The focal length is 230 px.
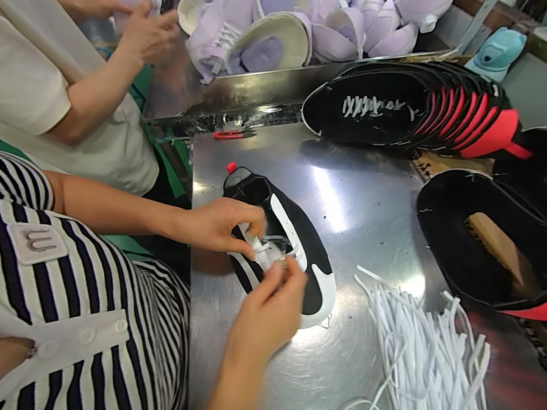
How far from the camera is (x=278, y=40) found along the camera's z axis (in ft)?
1.700

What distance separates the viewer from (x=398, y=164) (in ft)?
1.723

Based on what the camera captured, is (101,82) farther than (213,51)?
No

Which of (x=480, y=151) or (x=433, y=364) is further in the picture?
(x=480, y=151)

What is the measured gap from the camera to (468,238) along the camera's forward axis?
0.420 meters

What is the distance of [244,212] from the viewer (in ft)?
1.035

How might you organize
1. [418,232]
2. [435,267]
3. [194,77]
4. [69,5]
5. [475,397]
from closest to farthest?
[475,397], [435,267], [418,232], [69,5], [194,77]

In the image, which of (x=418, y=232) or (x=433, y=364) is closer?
(x=433, y=364)

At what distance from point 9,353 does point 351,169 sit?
532 mm

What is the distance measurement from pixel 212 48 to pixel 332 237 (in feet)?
1.852

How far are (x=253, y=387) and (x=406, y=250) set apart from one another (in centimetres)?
33.0

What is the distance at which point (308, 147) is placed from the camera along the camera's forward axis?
0.583 metres

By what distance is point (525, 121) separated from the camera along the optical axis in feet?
1.598

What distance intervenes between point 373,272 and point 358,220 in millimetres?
102

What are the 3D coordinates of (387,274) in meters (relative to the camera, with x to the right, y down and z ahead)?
(0.192, 0.117, 0.389)

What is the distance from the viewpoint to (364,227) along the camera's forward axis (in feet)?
1.439

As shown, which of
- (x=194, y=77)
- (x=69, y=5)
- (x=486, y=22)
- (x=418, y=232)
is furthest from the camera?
(x=194, y=77)

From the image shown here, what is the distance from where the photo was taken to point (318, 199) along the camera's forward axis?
0.477m

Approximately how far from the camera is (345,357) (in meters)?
0.331

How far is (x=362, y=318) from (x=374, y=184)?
272mm

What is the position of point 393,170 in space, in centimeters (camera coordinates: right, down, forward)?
(26.7, -7.7, 51.6)

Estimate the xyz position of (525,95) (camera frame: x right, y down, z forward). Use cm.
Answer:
(53.1, -23.1, 48.8)

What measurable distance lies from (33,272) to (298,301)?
23.7cm
